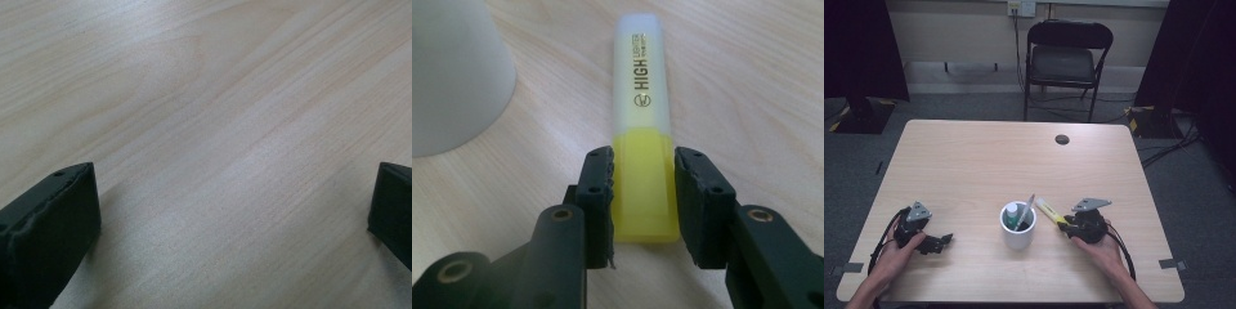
The segment joining the cup near <416, 71> and the yellow highlighter near <643, 96> has a length of 3.3 inches.
From the viewpoint of this photo, the cup near <416, 71> is 3.9 inches away.
The real-world distance between the point at <563, 124> and the point at <733, 115> is approximately 3.2 inches.
The yellow highlighter near <643, 96> is farther from the camera than the point at <595, 223> by 1.5 inches.
Out of the point at <553, 41> and the point at <563, 124>, closest to the camera is the point at <563, 124>.
The distance between the lens and the point at <529, 217> is 4.6 inches.
